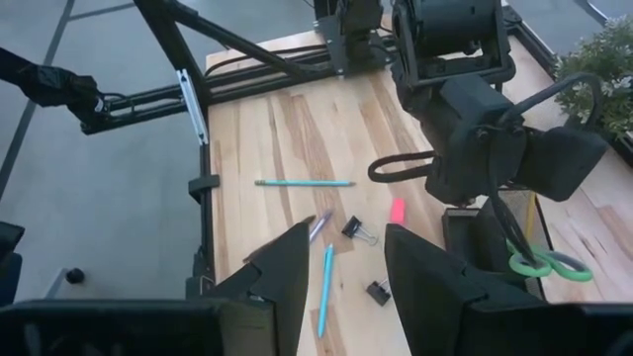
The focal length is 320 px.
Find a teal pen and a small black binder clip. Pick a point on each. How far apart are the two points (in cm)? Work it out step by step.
Teal pen: at (330, 247), depth ~ 52.5 cm
Small black binder clip: at (352, 231), depth ~ 53.3 cm
Difference in the image plane ~ 4.4 cm
Depth difference = 53.3 - 52.5 = 0.8 cm
Total distance = sqrt(difference in the image plane**2 + depth difference**2) = sqrt(4.4**2 + 0.8**2) = 4.5 cm
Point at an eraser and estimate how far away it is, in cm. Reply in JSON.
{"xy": [399, 216], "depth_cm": 53.8}
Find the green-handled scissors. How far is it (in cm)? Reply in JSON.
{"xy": [552, 261], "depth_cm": 35.0}
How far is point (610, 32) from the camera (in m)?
0.446
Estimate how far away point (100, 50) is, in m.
2.411
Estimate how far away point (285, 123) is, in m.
0.677
